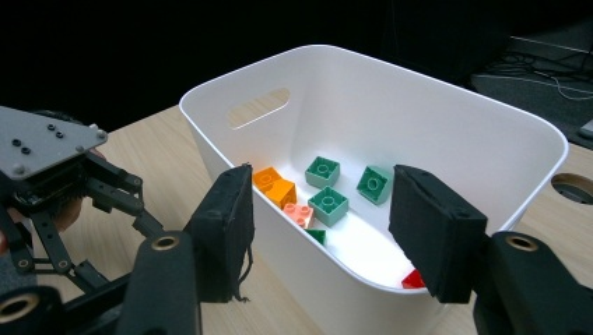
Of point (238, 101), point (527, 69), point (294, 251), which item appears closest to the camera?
point (294, 251)

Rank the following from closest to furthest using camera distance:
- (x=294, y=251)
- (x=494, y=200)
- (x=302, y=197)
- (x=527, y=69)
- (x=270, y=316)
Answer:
(x=294, y=251) < (x=494, y=200) < (x=270, y=316) < (x=302, y=197) < (x=527, y=69)

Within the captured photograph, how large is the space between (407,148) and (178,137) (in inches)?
13.89

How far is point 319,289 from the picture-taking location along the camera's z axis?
18.3 cm

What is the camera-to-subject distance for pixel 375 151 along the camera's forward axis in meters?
0.349

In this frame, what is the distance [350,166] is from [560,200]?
9.10 inches

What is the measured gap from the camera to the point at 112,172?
10.36 inches

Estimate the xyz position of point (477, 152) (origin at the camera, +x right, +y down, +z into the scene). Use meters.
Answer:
(0.150, -0.011, 0.249)

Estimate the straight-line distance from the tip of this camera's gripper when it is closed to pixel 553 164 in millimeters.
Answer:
165

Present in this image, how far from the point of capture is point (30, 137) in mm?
192

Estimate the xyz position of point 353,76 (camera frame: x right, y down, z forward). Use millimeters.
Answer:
(61, -97, 324)

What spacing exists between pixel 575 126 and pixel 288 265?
1764 millimetres

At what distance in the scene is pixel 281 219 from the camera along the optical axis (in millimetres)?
169

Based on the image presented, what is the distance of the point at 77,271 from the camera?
0.221 meters

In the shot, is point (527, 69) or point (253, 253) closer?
point (253, 253)

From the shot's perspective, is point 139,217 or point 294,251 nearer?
point 294,251

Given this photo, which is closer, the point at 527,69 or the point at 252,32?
the point at 252,32

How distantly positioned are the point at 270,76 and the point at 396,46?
1.531 meters

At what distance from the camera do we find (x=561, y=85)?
164.5cm

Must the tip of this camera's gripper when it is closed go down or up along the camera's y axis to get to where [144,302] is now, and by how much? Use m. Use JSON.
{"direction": "down", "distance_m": 0.016}

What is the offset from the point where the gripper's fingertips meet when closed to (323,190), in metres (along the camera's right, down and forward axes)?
(0.022, 0.020, 0.223)

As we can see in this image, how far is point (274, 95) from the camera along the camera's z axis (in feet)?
1.839

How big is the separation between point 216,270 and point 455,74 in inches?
70.60

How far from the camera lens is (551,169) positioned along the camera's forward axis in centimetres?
17.9

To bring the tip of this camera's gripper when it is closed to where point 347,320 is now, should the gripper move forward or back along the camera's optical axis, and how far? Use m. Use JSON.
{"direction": "forward", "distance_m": 0.060}

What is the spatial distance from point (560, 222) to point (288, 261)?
0.295 meters

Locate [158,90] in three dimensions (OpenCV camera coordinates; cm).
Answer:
(-43.3, -24.3, 95.6)
